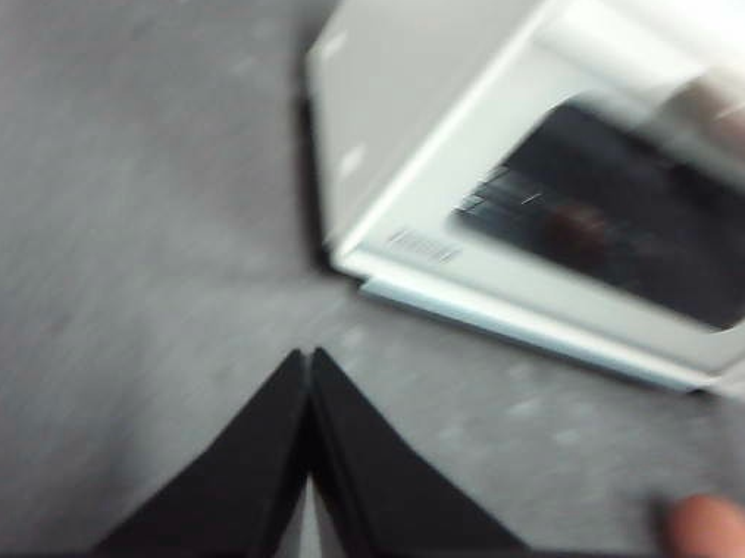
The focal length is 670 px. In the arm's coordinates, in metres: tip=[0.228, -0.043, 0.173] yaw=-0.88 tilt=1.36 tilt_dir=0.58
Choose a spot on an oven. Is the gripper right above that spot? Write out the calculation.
Oven: pixel (520, 131)
Where the gripper would land: below the image
Gap right in the image ~ 0.105 m
Gap up in the image ~ 0.178 m
Image right, in the arm's axes = (cos(yaw), sin(yaw)) = (cos(-0.88), sin(-0.88)) = (0.637, -0.771)
Image up, in the arm's axes = (-sin(yaw), cos(yaw)) = (0.771, 0.637)
Move = gap right * image right + gap up * image up = 0.105 * (0.637, -0.771) + 0.178 * (0.771, 0.637) = (0.204, 0.032) m
Goal = tip + move = (0.228, -0.043) + (0.204, 0.032) = (0.432, -0.011) m
Length of the move = sqrt(0.204**2 + 0.032**2) = 0.206 m
Lined up (within 0.02 m)? 0.206 >= 0.02, so no
